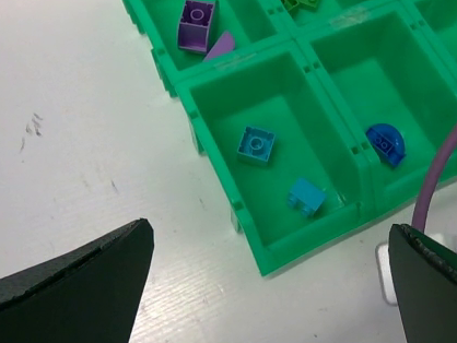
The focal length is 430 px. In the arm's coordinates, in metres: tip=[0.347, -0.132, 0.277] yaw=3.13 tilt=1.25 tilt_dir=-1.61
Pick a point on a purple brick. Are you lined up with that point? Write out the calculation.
Purple brick: pixel (198, 12)
Going straight down, the gripper lands at: (252, 299)
Error right in the image ≈ -0.070 m
Error up in the image ≈ 0.284 m
Image right, in the arm's axes = (cos(yaw), sin(yaw)) = (cos(3.13), sin(3.13)) = (-1.000, 0.012)
Image up, in the arm's axes = (-sin(yaw), cos(yaw)) = (-0.012, -1.000)
Move = error right · image right + error up · image up = -0.070 · (-1.000, 0.012) + 0.284 · (-0.012, -1.000) = (0.067, -0.285) m
Target = tip + move = (0.347, -0.132) + (0.067, -0.285) = (0.414, -0.417) m
Distance to move = √(0.067² + (-0.285)²) = 0.293 m
Lined up (within 0.02 m)? 0.293 ≥ 0.02, so no
